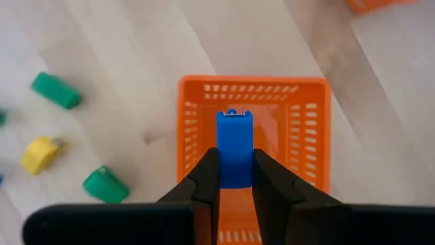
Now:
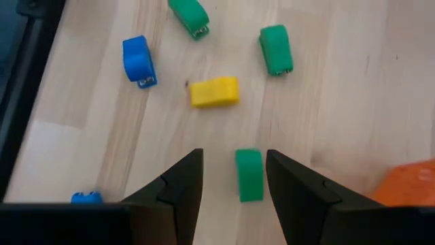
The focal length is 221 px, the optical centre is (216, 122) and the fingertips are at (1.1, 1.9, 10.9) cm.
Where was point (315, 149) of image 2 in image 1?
[144, 129]
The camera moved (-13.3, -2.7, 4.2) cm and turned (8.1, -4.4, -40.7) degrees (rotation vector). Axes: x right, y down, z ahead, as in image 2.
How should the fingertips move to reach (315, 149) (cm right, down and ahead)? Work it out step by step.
Same point in image 1: (144, 129)
Lens distortion: small
With the camera's turn undone = (144, 129) rotated by (-8.1, 4.4, 40.7) degrees = (163, 115)
Parallax in x = 163 − 315 = -152 px
Pixels from centre = 163 − 216 = -53 px
Depth = (focal length × move right − pixels from centre × move ahead) / parallax = (221 × (-13.3) − (-53) × 4.2) / (-152) = (-2939.3 − (-222.6)) / (-152) = -2716.7 / (-152) = 17.9 cm
Right of the camera = (x − centre x) × depth / focal length = (315 − 216) × 17.9 / 221 = 8.0 cm
Down from the camera = (y − centre y) × depth / focal length = (149 − 122) × 17.9 / 221 = 2.2 cm
Offset = (right, down, depth) − fingertips = (8.0, 2.2, 17.9) − (1.1, 1.9, 10.9) = (6.9, 0.3, 7.0) cm
Between the fingers? no
